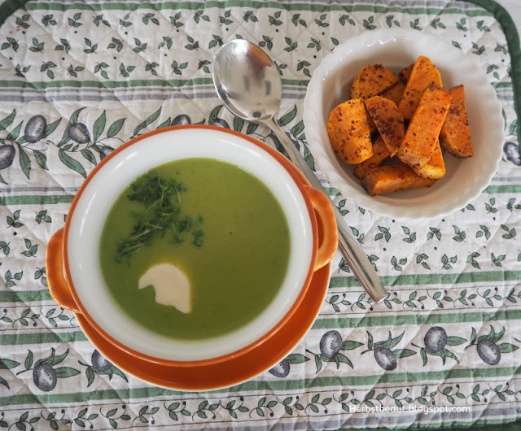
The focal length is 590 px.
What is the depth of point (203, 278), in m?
0.337
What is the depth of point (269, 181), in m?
0.340
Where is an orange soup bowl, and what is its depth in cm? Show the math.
Pixel: (137, 162)
Edge pixels: (49, 274), (332, 211)
Apparent span = √((332 − 49)² + (274 − 211)²) = 290 px
Real span ≈ 16.1 cm
Depth = focal length × real span ÷ apparent span = 590 × 16.1 ÷ 290 = 32.8 cm
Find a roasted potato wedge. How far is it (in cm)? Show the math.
Pixel: (425, 127)
Edge pixels: (409, 165), (440, 89)
Apparent span = √((440 − 409)² + (165 − 89)²) = 82 px
Real span ≈ 4.9 cm
Depth = focal length × real span ÷ apparent span = 590 × 4.9 ÷ 82 = 35.3 cm
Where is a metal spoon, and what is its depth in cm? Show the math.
Pixel: (260, 105)
Edge pixels: (225, 44), (382, 298)
Apparent span = √((382 − 225)² + (298 − 44)²) = 299 px
Real span ≈ 19.9 cm
Depth = focal length × real span ÷ apparent span = 590 × 19.9 ÷ 299 = 39.3 cm
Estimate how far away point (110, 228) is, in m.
0.340
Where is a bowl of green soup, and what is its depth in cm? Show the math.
Pixel: (190, 245)
Edge pixels: (49, 276), (332, 213)
Apparent span = √((332 − 49)² + (276 − 213)²) = 290 px
Real span ≈ 16.6 cm
Depth = focal length × real span ÷ apparent span = 590 × 16.6 ÷ 290 = 33.8 cm
